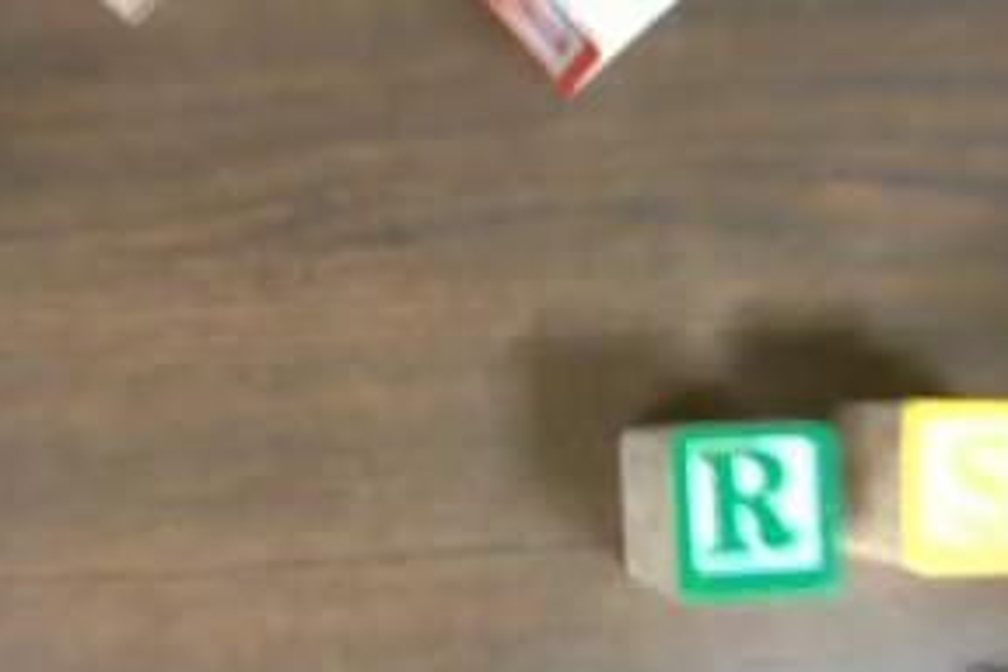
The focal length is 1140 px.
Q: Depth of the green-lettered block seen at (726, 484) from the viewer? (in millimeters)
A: 198 mm.
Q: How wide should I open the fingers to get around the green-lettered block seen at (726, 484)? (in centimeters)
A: 3.8 cm.
